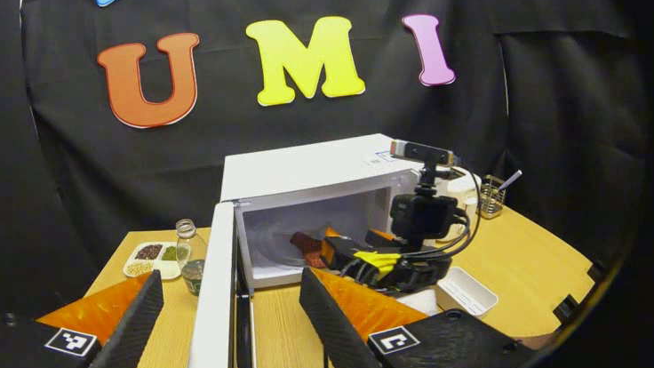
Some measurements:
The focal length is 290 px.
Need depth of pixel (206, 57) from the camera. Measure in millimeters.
660 mm
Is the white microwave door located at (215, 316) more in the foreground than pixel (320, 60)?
yes
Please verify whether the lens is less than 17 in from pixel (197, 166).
no
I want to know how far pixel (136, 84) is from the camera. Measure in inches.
23.6 in
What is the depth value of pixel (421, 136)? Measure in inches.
38.2 in
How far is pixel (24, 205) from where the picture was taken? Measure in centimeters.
43.3 cm
